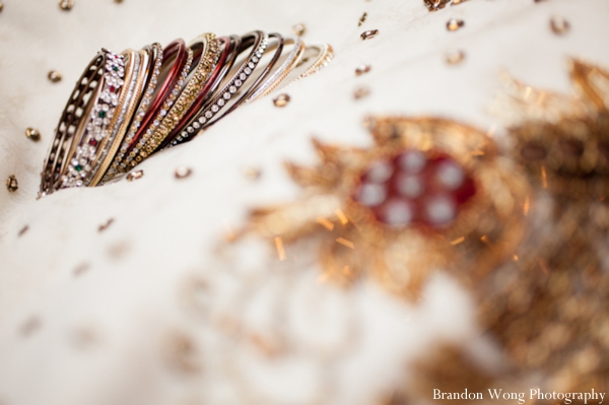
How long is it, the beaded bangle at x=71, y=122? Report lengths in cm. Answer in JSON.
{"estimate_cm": 6.7}
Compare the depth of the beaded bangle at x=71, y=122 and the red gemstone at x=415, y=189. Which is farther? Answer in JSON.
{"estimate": "beaded bangle"}
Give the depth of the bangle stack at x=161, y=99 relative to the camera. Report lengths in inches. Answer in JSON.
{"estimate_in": 9.0}
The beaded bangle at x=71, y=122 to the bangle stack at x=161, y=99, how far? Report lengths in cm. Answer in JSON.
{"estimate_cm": 3.9}
